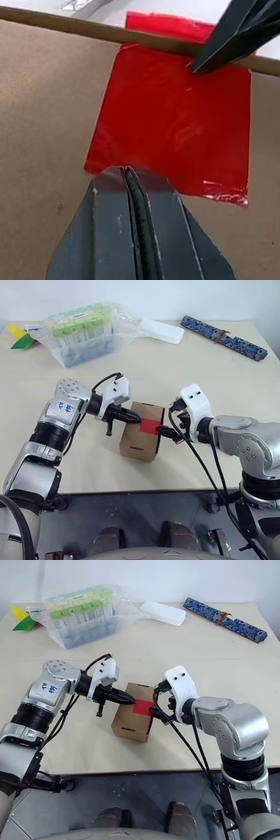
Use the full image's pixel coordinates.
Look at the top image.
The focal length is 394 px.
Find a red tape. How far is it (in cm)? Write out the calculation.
Position in the image: (178, 122)
Opposite edges: (103, 107), (248, 138)
Size in the image = √((248 − 103)² + (138 − 107)²) = 148 px
Actual size ≈ 4.3 cm
Depth = focal length × actual size / size in the image = 394 × 4.3 / 148 = 11.4 cm
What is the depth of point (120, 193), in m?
0.076
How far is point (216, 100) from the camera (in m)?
0.118
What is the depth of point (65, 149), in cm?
10.7
